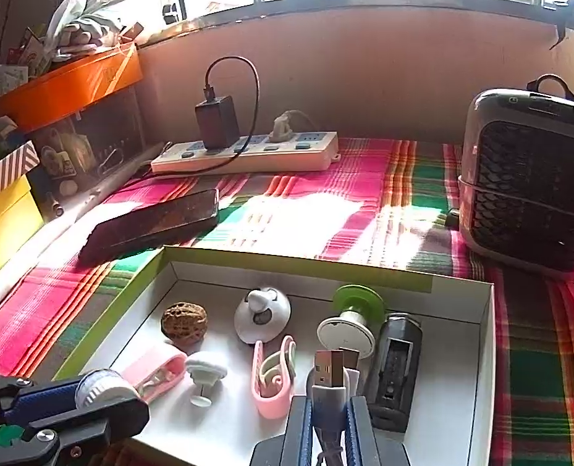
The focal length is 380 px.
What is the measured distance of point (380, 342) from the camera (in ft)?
0.640

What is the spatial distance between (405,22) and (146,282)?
18.50 inches

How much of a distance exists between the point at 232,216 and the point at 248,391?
0.683 feet

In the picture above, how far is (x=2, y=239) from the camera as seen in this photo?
1.411 ft

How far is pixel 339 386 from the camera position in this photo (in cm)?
11.3

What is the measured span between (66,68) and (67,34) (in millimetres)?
58

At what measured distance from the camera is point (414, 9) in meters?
0.448

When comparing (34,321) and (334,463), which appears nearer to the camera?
(334,463)

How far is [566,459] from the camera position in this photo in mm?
129

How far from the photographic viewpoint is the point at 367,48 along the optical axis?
0.501 m

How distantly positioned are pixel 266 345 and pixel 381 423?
0.092 metres

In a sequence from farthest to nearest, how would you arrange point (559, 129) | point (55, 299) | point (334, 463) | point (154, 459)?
point (55, 299) > point (559, 129) > point (154, 459) > point (334, 463)

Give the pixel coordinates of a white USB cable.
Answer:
(331, 387)

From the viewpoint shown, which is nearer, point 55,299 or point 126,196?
point 55,299

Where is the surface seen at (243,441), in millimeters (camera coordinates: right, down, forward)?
(-25, 108, 178)

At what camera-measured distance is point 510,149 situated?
0.215 metres

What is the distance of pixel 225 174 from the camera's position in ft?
1.596

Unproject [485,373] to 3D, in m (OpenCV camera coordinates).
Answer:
(0.103, 0.069, 0.167)
